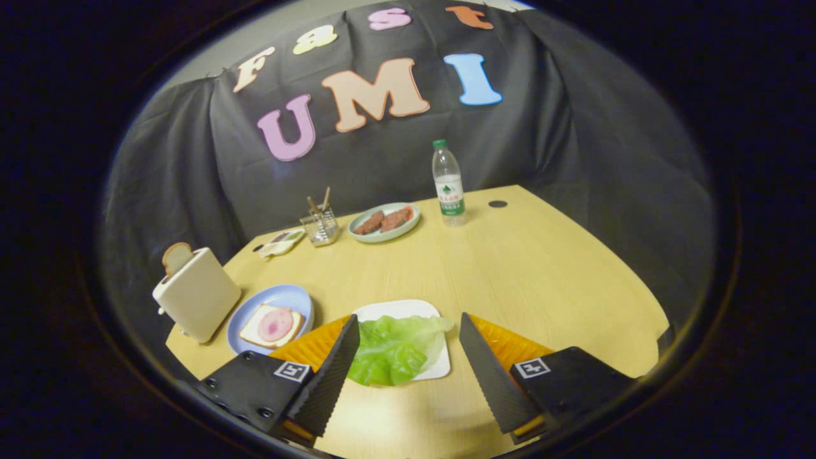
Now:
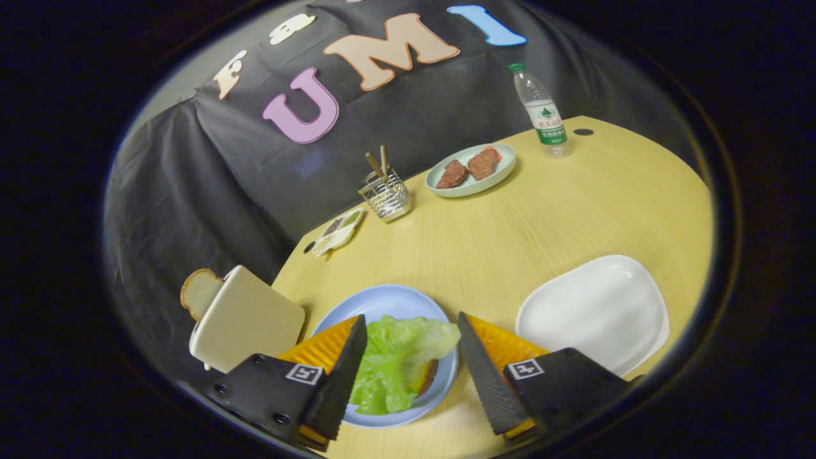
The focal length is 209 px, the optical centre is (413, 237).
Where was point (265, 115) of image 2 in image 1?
[259, 124]
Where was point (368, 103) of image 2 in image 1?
[338, 141]
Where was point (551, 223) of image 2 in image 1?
[403, 273]
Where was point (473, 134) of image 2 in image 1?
[411, 188]
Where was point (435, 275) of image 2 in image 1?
[321, 289]
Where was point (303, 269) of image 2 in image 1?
[248, 263]
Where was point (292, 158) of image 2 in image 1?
[267, 170]
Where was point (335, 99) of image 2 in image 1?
[314, 131]
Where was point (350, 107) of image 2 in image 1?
[323, 141]
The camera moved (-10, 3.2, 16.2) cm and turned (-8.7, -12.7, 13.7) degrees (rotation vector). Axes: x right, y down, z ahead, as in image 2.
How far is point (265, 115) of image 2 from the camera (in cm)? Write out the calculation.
In image 1: (259, 124)
Lens distortion: too large to triangulate
Estimated depth ≈ 54.3 cm
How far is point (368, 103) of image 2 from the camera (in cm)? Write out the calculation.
In image 1: (338, 141)
Lens distortion: too large to triangulate
Estimated depth ≈ 55.8 cm
